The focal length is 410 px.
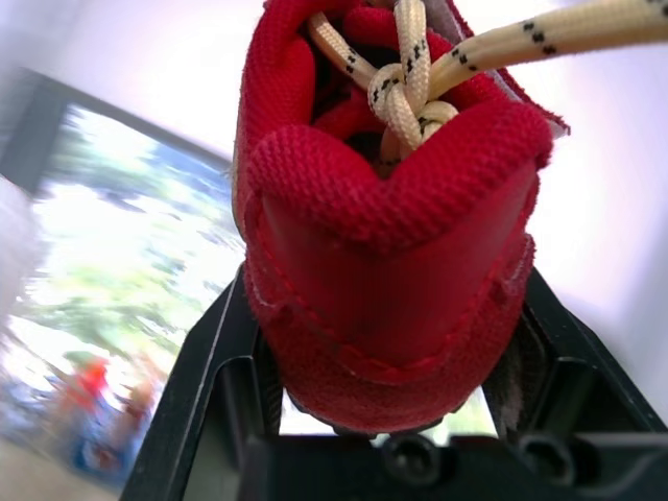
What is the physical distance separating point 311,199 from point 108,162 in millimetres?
917

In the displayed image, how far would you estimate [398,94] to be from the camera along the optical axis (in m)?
0.065

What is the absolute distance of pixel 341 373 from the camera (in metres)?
0.064

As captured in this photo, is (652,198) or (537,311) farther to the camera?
(652,198)

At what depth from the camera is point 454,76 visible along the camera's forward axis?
0.062 meters

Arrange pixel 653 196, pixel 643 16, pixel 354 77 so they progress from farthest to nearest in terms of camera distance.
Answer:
pixel 653 196
pixel 354 77
pixel 643 16

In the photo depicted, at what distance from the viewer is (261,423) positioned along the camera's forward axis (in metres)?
0.065

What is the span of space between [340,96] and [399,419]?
5.9cm

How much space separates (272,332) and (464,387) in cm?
3.4

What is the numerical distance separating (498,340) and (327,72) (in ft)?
0.187

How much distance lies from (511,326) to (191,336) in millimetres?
53

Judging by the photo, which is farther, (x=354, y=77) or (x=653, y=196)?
(x=653, y=196)

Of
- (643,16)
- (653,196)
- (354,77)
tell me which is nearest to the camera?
(643,16)

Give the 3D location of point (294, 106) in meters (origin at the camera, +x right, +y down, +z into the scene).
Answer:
(-0.006, -0.024, 0.068)

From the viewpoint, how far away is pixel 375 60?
0.075 m

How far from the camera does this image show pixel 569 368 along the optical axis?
63 millimetres

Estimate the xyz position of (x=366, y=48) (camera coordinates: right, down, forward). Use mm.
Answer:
(6, -38, 75)

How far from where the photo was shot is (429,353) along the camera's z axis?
6.1 centimetres

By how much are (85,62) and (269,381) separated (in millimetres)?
999

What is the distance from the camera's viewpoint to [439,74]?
63 mm

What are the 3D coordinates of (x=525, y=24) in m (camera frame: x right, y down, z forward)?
(0.027, -0.032, 0.056)

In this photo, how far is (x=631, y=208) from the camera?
796 mm

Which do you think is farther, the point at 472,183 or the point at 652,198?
the point at 652,198
